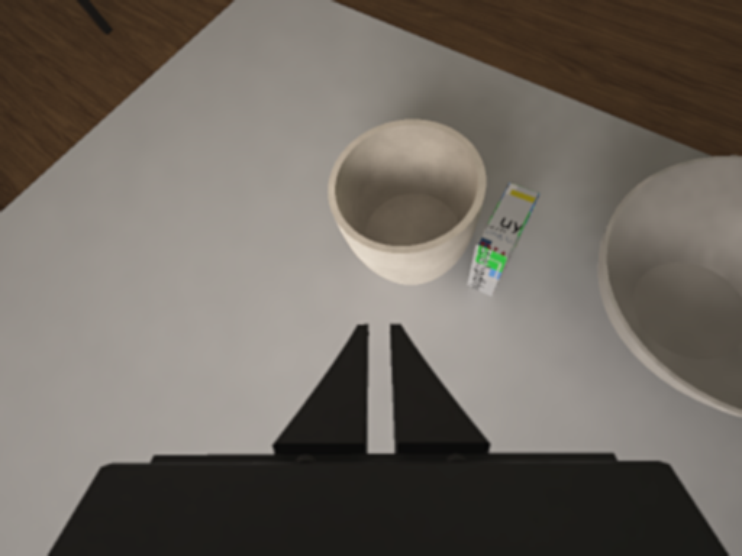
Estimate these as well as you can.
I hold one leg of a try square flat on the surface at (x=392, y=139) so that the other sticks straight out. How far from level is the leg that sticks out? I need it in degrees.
1
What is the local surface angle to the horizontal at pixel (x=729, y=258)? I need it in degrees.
44
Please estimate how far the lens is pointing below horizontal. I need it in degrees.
67
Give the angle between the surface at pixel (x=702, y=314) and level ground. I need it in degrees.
0
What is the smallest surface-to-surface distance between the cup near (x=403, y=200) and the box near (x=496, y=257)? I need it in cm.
0.7
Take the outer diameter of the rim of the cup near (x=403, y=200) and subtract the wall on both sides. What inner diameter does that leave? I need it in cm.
9.0
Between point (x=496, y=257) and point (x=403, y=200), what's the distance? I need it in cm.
11.6
